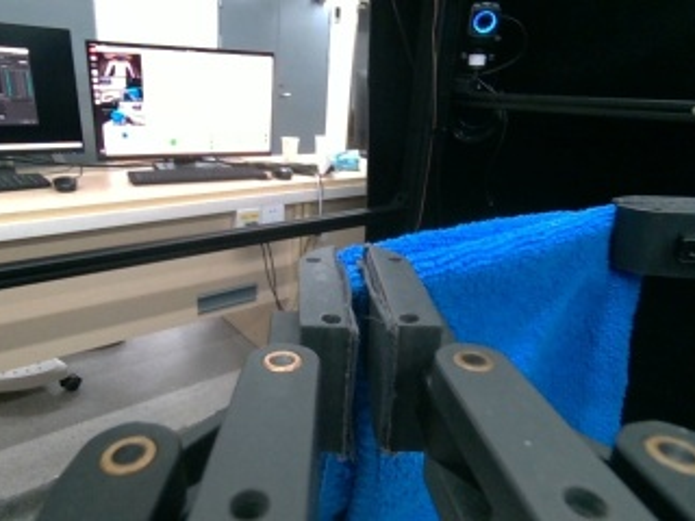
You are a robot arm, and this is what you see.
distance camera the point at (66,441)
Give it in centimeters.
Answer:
134.7 centimeters.
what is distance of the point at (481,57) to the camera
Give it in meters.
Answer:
I'd estimate 1.315 meters.
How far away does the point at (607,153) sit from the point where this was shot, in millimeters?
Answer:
The depth is 1166 millimeters.
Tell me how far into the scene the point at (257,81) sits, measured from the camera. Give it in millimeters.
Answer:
It's about 1664 millimeters away.
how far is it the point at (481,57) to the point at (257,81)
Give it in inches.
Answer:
30.4 inches or so.
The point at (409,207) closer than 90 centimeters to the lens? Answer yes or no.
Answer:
No.
